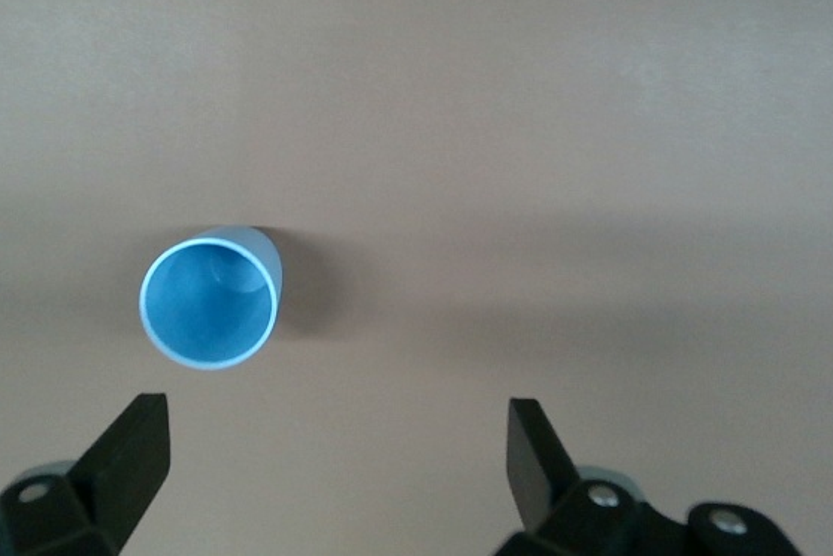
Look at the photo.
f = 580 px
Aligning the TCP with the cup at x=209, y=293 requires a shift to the left.
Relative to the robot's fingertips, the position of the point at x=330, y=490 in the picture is lower.
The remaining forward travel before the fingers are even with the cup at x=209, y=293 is 0.254 m.
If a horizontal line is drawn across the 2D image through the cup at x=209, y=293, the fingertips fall below it.
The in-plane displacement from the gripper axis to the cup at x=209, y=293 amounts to 0.112 m to the left and 0.038 m down.
